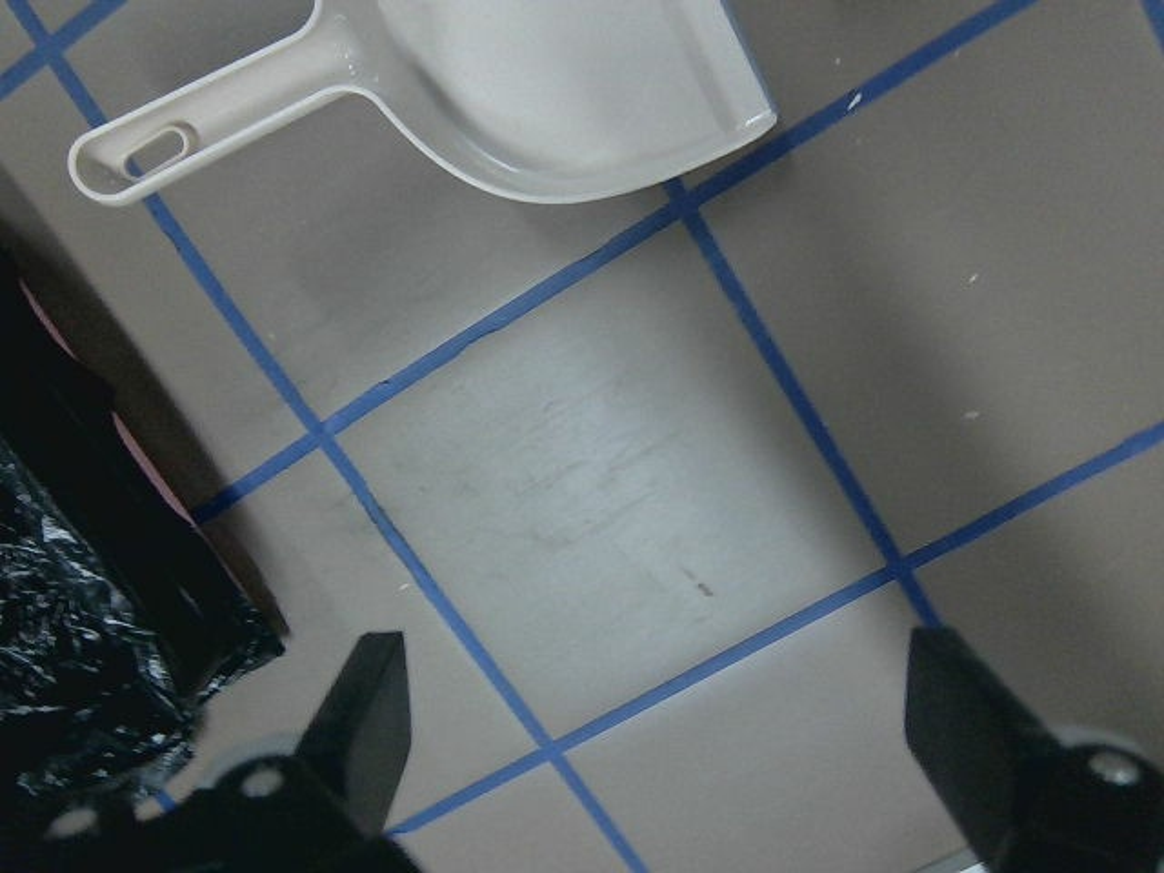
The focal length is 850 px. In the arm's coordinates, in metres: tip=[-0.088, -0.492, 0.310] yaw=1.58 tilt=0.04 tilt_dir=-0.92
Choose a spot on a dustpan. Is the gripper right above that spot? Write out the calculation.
Dustpan: pixel (548, 100)
Going straight down, the gripper lands at: (650, 372)
Error right in the picture ≈ -0.050 m
Error up in the picture ≈ 0.140 m
Picture right, in the arm's axes = (cos(yaw), sin(yaw)) = (cos(1.58), sin(1.58)) = (-0.009, 1.000)
Picture up, in the arm's axes = (-sin(yaw), cos(yaw)) = (-1.000, -0.009)
Move = error right * picture right + error up * picture up = -0.050 * (-0.009, 1.000) + 0.140 * (-1.000, -0.009) = (-0.140, -0.051) m
New position = tip + move = (-0.088, -0.492) + (-0.140, -0.051) = (-0.228, -0.543) m
Length of the move = sqrt((-0.140)^2 + (-0.051)^2) = 0.149 m
Lined up (within 0.02 m)? 0.149 >= 0.02, so no
